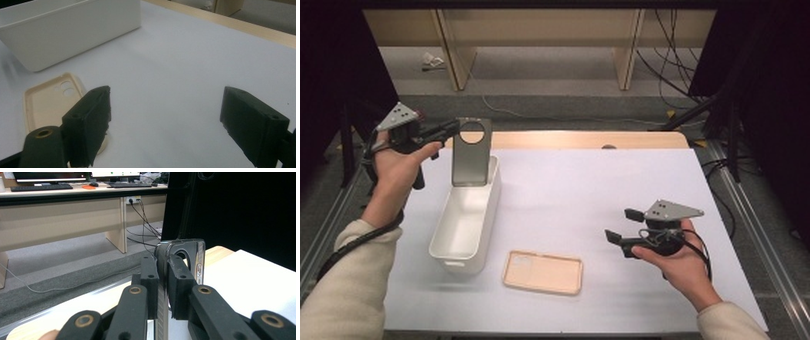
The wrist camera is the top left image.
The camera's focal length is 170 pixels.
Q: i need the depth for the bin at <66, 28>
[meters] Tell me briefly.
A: About 0.30 m.
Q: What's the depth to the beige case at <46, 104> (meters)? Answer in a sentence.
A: The depth is 0.25 m.
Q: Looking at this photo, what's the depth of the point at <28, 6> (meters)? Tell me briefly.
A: About 0.36 m from the camera.
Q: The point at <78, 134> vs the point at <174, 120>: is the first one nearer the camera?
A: Yes
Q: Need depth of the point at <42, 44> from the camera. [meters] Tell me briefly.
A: Looks like 0.29 m.
